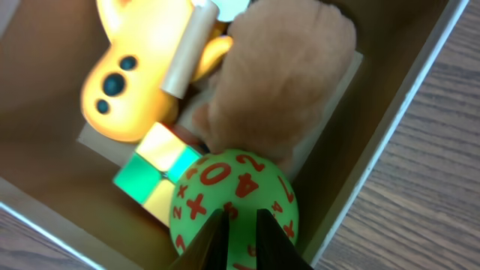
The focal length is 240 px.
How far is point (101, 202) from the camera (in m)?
0.15
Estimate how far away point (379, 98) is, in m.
0.12
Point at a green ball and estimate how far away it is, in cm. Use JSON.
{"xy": [234, 182], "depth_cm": 10.7}
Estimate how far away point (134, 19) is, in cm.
14.7
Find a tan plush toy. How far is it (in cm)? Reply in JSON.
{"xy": [289, 57], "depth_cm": 11.2}
